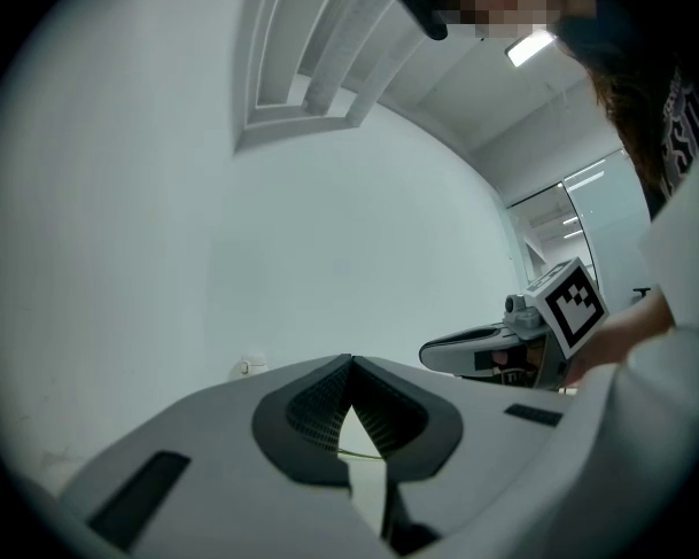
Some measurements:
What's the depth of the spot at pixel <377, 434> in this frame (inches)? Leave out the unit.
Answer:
3.2
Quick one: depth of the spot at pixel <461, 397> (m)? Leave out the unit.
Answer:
0.059
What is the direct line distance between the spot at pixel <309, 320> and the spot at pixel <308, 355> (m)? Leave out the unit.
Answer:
0.093
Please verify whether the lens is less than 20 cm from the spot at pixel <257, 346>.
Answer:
No.
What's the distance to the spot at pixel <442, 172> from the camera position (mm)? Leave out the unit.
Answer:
1079
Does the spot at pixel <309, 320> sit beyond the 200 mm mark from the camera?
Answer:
Yes.
